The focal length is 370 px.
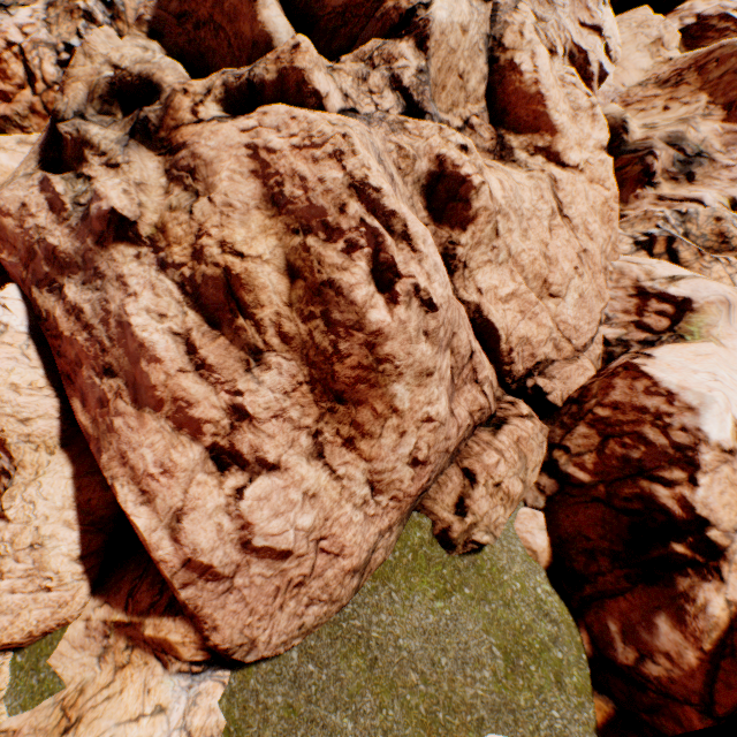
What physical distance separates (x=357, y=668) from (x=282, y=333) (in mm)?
4838

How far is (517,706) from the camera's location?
508cm

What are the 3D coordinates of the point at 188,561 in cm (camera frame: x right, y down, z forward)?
(-232, 249, 475)

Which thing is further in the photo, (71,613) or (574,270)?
(574,270)

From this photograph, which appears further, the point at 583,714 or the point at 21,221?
the point at 21,221

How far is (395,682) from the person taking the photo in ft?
16.9

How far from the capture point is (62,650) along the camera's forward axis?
542 centimetres

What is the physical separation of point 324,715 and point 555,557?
4238 mm

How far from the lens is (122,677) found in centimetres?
520

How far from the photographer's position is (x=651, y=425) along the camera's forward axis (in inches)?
238

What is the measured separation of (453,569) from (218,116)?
8205 millimetres

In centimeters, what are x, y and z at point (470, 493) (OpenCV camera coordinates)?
(169, 207, 611)

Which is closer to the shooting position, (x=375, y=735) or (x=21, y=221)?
(x=375, y=735)

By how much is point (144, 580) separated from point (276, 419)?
3386mm

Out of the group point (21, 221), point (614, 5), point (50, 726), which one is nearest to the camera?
point (50, 726)

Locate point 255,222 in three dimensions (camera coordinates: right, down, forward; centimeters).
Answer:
(-158, -203, 513)

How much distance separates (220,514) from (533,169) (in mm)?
8921

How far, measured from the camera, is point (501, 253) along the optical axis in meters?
7.03

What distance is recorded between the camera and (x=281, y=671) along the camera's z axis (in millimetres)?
5316

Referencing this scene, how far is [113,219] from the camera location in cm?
528

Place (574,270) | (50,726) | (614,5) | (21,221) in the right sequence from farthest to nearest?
(614,5)
(574,270)
(21,221)
(50,726)

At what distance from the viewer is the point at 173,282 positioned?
16.9 feet

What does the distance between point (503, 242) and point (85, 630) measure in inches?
367
